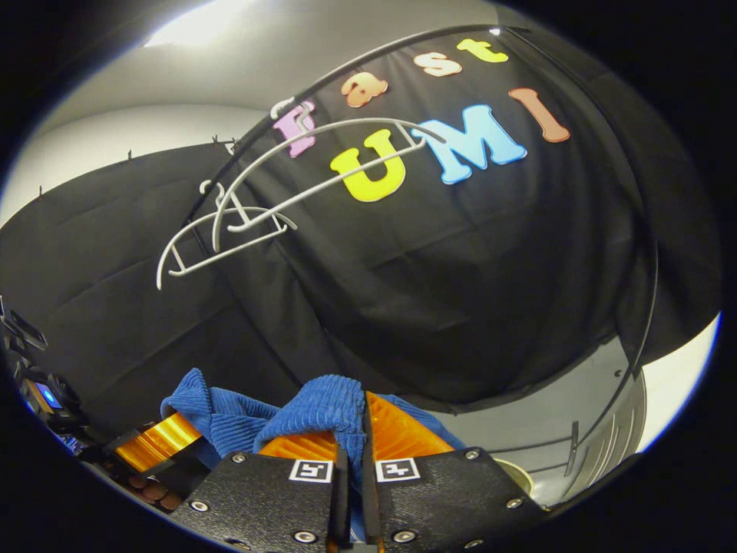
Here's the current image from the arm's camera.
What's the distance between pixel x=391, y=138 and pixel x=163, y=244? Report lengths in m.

1.022 metres

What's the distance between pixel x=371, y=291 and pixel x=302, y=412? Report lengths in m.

0.913 metres

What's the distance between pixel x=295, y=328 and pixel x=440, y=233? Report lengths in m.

0.772 metres

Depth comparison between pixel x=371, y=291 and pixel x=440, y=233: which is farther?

pixel x=371, y=291

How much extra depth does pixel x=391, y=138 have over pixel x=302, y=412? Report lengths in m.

0.732 metres

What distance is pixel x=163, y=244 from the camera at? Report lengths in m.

0.716 metres

